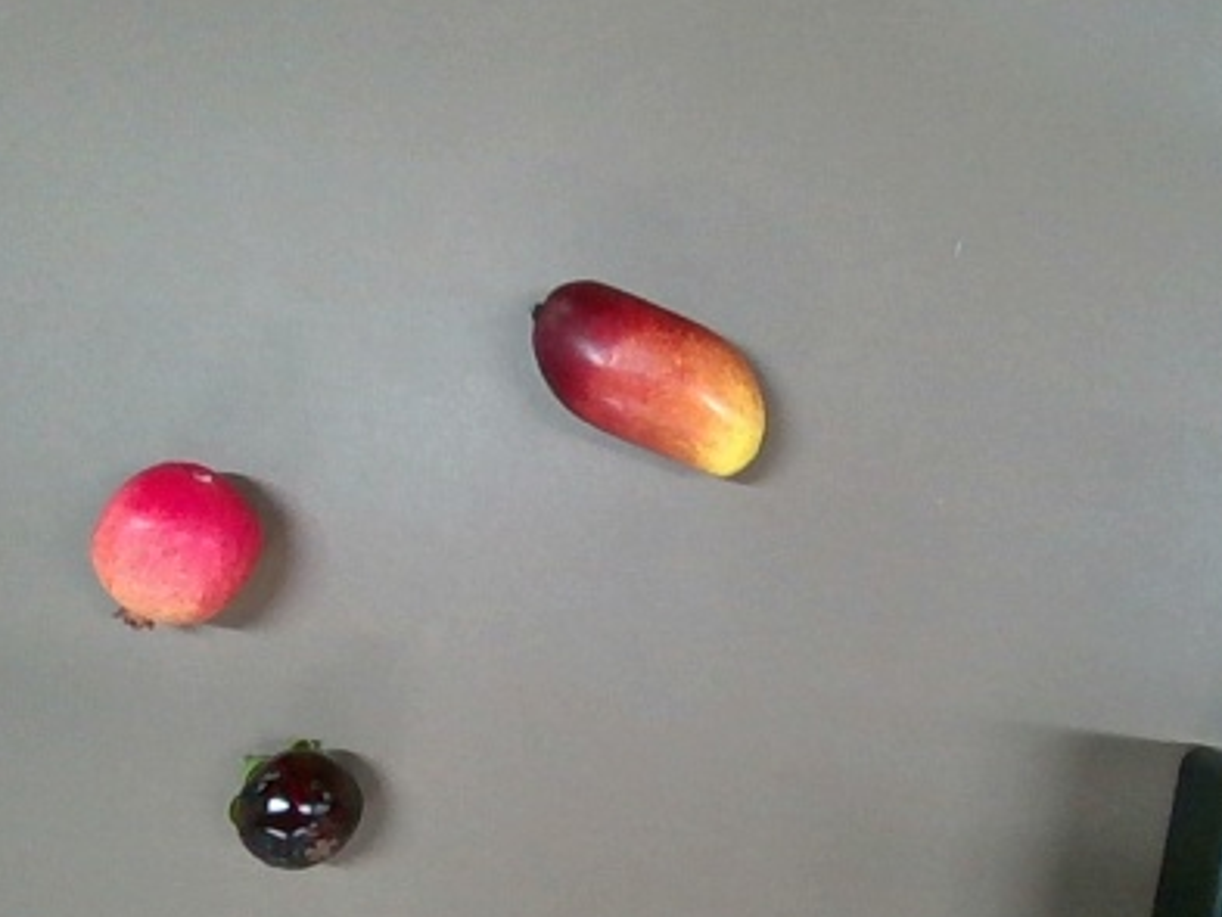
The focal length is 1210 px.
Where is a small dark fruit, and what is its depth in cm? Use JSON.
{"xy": [293, 812], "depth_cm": 58.7}
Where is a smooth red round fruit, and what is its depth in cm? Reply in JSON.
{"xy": [178, 539], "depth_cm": 56.7}
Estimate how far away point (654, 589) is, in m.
0.610
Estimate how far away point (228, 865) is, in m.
0.645
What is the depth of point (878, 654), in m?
0.601
